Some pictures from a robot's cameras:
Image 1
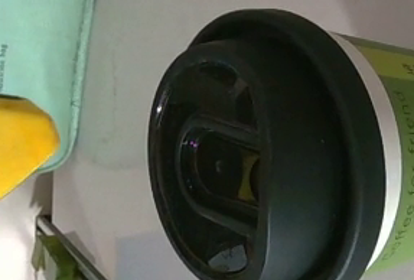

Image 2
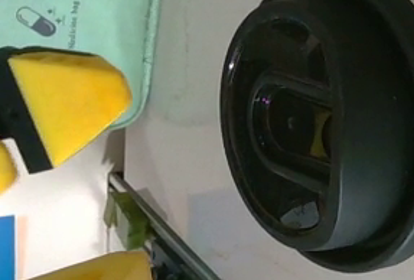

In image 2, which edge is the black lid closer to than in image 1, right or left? Right
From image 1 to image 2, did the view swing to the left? Yes
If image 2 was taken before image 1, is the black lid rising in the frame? No
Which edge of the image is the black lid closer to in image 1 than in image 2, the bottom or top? Bottom
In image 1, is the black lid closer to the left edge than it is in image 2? Yes
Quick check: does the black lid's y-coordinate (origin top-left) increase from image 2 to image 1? Yes
